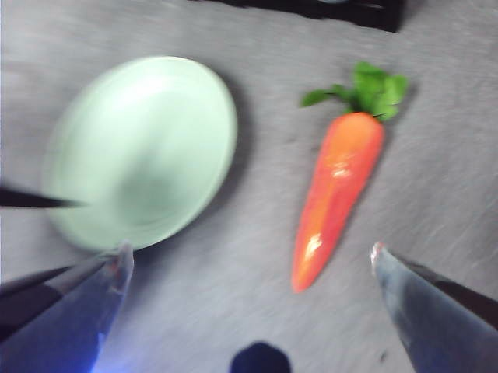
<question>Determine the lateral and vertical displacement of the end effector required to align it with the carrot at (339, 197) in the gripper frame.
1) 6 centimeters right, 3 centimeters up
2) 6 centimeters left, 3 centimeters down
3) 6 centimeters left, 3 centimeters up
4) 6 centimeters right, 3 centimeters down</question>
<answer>4</answer>
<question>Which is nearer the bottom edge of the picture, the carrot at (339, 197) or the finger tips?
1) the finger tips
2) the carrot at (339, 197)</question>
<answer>1</answer>
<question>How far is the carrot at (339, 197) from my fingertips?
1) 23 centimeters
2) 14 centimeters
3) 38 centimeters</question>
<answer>2</answer>
